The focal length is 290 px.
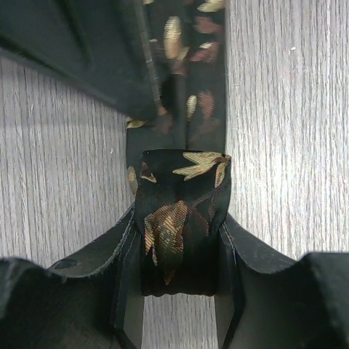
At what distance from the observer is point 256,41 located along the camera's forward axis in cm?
14.9

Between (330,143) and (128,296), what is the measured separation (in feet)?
0.41

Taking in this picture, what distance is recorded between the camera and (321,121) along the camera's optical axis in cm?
14.8

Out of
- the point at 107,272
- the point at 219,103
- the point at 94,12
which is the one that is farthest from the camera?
the point at 219,103

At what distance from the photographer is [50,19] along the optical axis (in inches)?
3.86

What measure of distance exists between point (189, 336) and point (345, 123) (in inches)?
5.61

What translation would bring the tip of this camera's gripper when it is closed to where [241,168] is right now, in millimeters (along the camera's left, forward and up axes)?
(-33, 2, 22)

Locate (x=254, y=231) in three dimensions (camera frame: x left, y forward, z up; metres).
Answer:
(-0.043, 0.151, -0.031)

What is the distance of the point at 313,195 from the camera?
14.9 cm

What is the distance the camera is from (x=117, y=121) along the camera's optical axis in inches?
6.08

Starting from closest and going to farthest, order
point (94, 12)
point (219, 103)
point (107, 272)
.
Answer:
point (107, 272) → point (94, 12) → point (219, 103)

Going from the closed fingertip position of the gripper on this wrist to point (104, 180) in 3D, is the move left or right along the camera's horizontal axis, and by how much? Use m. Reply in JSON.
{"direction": "left", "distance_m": 0.041}

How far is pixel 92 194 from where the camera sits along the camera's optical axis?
156 mm

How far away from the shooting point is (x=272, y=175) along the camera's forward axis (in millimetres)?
150

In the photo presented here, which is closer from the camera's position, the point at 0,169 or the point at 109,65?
the point at 109,65

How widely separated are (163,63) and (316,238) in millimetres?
120

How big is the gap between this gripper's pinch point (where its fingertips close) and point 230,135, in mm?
48

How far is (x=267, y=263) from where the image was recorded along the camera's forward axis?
0.237ft

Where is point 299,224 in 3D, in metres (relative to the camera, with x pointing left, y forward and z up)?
(-0.067, 0.150, -0.027)

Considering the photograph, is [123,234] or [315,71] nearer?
[123,234]

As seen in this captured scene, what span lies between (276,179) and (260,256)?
80mm

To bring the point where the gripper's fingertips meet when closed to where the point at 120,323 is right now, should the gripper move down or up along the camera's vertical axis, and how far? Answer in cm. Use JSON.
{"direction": "down", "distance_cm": 2.1}

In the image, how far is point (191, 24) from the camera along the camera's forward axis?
0.442ft

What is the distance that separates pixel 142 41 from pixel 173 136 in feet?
0.16

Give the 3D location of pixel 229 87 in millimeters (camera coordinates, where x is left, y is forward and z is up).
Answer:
(-29, 150, 46)

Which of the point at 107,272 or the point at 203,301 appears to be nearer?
the point at 107,272

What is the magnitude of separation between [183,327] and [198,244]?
0.240 ft
